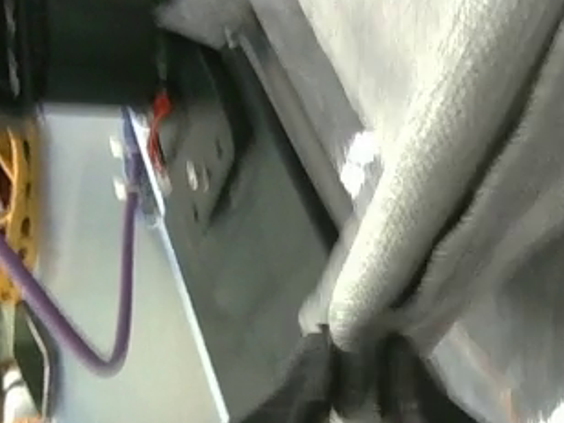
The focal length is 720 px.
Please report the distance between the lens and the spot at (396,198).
109 mm.
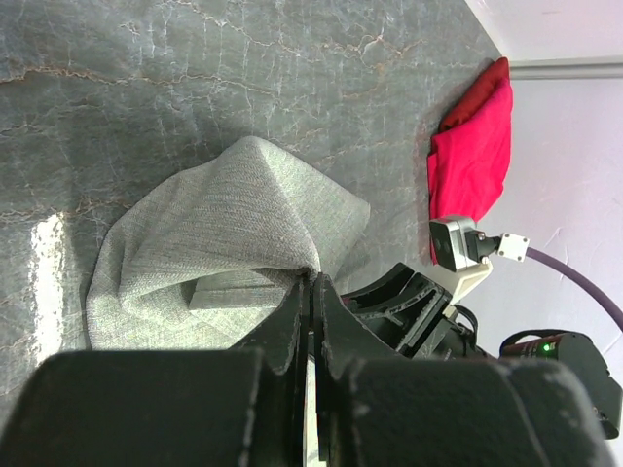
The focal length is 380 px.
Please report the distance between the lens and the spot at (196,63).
215 mm.
